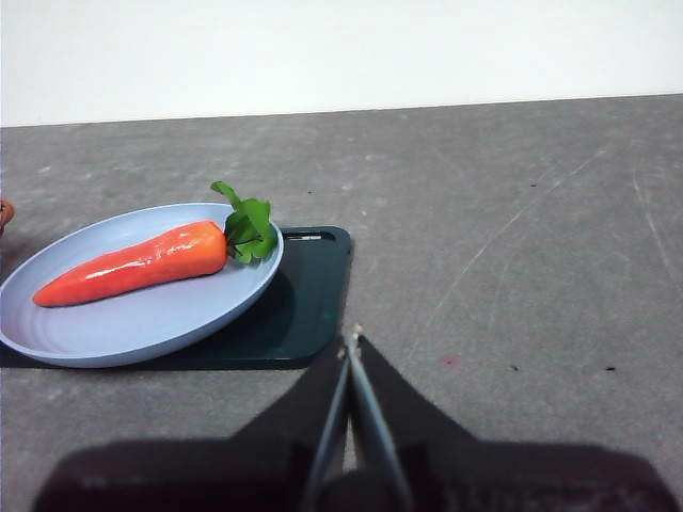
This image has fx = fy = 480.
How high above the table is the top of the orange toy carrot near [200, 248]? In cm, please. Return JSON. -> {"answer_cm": 5.3}
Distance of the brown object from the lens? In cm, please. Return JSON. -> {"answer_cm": 38.0}
